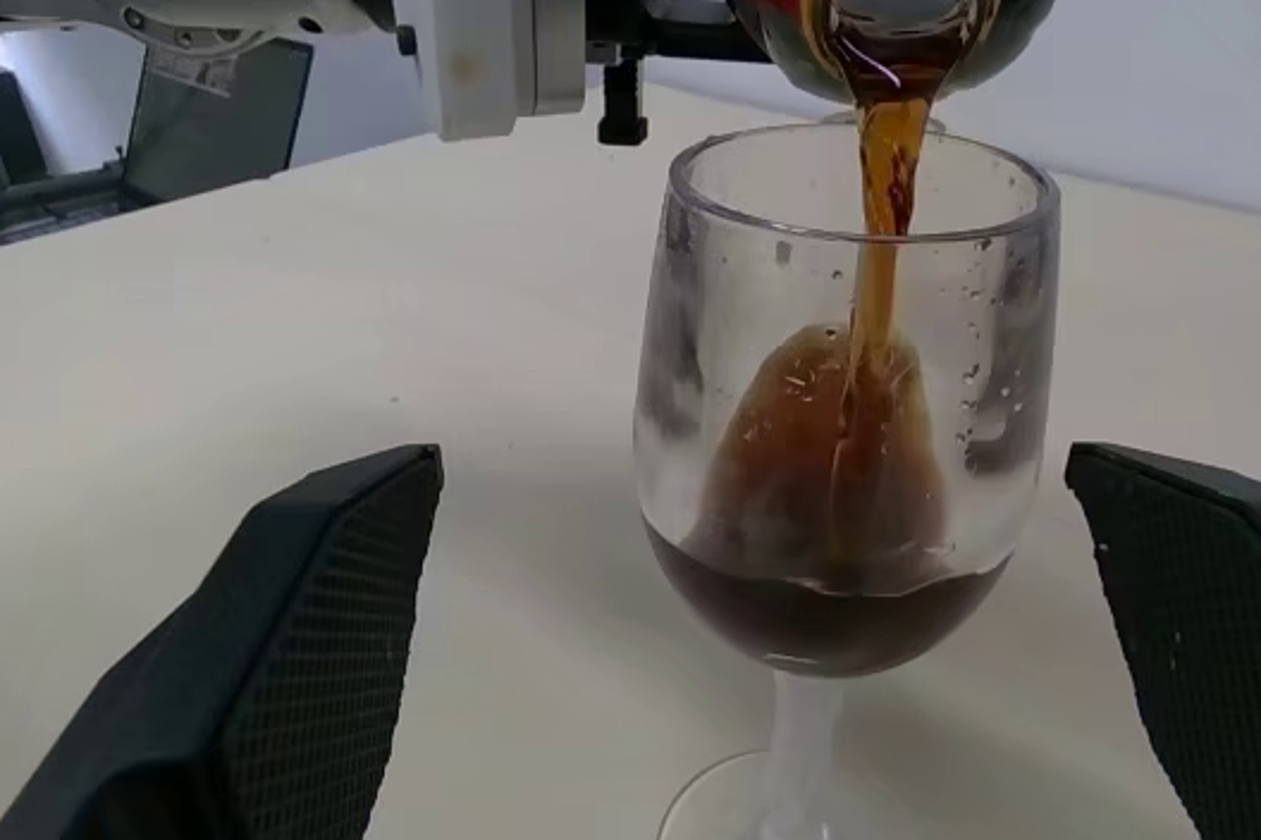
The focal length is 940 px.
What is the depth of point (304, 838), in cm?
6.6
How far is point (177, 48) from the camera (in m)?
0.24
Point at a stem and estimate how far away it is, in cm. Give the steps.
Location: (796, 838)
Opposite edges: (765, 776), (827, 781)
Size in the image = √((827 - 765)² + (781 - 776)²) = 62 px
Physical size ≈ 1.6 cm
Distance = focal length · physical size / size in the image = 940 · 1.6 / 62 = 24.3 cm
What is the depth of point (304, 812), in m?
0.07
